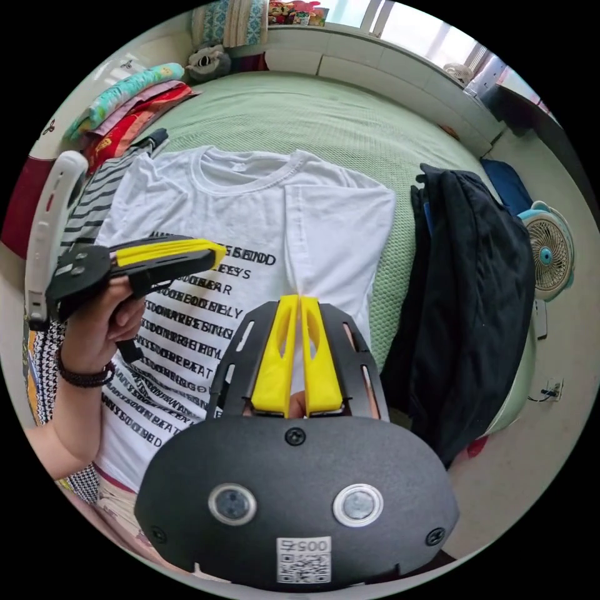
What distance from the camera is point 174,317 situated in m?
0.18

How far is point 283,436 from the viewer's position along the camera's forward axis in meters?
0.04

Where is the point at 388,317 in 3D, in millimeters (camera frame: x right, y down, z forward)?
(109, 17, 204)

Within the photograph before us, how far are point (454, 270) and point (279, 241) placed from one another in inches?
7.57

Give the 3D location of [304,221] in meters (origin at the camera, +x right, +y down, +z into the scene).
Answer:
(0.004, -0.108, 0.213)

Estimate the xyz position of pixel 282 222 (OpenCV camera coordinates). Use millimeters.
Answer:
(-25, -108, 214)

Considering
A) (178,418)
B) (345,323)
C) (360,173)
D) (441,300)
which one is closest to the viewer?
(345,323)

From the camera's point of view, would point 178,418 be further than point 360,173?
No

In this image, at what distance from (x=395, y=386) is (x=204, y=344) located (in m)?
0.22

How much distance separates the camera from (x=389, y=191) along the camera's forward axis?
226 millimetres

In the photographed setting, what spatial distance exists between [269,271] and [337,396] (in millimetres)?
167

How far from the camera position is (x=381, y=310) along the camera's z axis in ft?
0.67

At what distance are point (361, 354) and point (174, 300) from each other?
0.705 ft

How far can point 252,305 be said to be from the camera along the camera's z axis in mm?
192

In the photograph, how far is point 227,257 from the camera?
0.660ft

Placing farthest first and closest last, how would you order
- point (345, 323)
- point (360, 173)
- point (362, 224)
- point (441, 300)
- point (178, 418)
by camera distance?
1. point (360, 173)
2. point (362, 224)
3. point (178, 418)
4. point (441, 300)
5. point (345, 323)

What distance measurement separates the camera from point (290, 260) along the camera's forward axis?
195 mm

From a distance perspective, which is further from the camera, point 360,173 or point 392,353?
point 360,173

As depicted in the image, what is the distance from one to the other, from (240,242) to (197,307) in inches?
3.76

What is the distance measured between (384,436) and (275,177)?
0.998ft

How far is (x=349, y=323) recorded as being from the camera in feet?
0.30

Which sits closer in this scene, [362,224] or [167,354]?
[167,354]

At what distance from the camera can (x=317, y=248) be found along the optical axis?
0.20 meters
